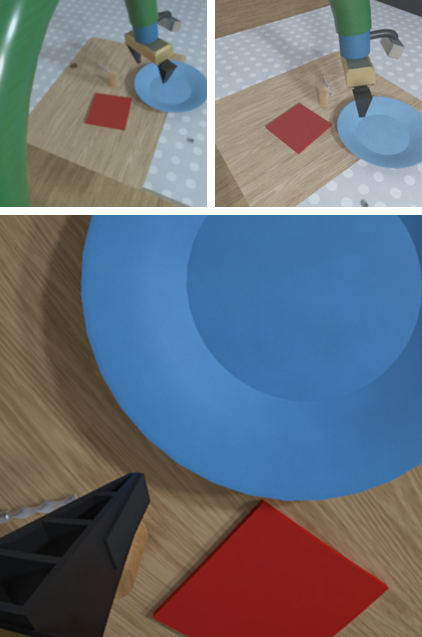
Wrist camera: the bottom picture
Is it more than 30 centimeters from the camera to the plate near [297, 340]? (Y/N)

N

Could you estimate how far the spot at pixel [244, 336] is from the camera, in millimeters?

Close to 173 millimeters.

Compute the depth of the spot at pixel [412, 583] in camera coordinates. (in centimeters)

Approximately 21.6 centimeters.

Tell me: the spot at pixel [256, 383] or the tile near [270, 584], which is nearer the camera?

That's the spot at pixel [256, 383].

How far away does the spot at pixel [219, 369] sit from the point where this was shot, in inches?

Maybe 7.0 inches.

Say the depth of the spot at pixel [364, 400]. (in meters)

About 0.177 meters from the camera.

